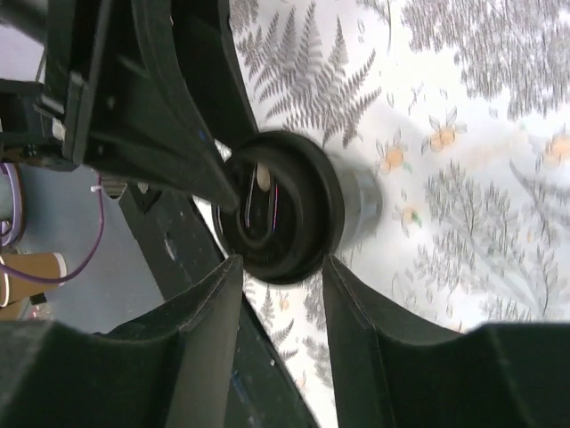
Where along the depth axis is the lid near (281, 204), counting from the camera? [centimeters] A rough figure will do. Roughly 18 centimeters.
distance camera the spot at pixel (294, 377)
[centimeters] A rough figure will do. Roughly 32 centimeters.
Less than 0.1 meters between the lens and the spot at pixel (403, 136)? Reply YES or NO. NO.
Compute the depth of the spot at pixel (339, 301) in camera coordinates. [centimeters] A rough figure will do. Roughly 10 centimeters.
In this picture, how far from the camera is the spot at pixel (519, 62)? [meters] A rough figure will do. Roughly 0.20 meters.
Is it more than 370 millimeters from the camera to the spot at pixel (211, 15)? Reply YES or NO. NO.
